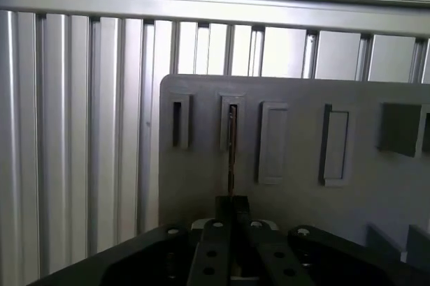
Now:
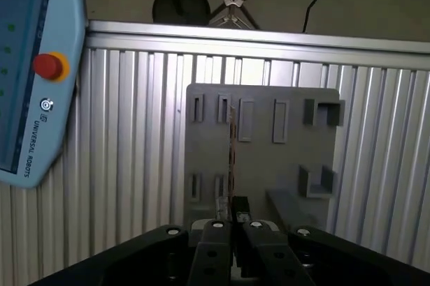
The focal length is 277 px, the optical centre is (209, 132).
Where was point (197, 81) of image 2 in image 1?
[181, 69]
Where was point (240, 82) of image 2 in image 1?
[261, 72]
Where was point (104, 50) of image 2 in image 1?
[7, 12]
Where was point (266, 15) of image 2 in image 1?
hidden
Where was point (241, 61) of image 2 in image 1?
[263, 32]
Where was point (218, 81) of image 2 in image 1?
[220, 71]
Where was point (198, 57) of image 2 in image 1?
[183, 25]
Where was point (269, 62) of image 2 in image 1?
[315, 35]
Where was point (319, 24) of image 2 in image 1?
hidden
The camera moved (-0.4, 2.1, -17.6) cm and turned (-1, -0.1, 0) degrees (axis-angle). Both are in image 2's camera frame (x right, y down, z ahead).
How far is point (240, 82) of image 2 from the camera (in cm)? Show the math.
Match in image 1: (261, 72)
Lens distortion: small
Without the rotation = (261, 72) rotated by (1, 0.1, 0) degrees = (262, 67)
Shift in x = 262 − 240 = 22 px
Pixels from centre = 262 − 209 = 53 px
Depth = (focal length × move right − pixels from centre × move ahead) ÷ shift = (277 × (-0.4) − 53 × (-17.6)) ÷ 22 = (-110.8 − (-932.8)) ÷ 22 = 822 ÷ 22 = 37.4 cm
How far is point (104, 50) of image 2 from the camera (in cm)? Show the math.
Match in image 1: (7, 12)
Lens distortion: small
Without the rotation = (7, 12) rotated by (1, 0.1, 0) degrees = (6, 6)
Shift in x = 6 − 104 = -98 px
Pixels from centre = 6 − 209 = -203 px
Depth = (focal length × move right − pixels from centre × move ahead) ÷ shift = (277 × (-0.4) − (-203) × (-17.6)) ÷ (-98) = (-110.8 − 3572.8) ÷ (-98) = -3683.6 ÷ (-98) = 37.6 cm
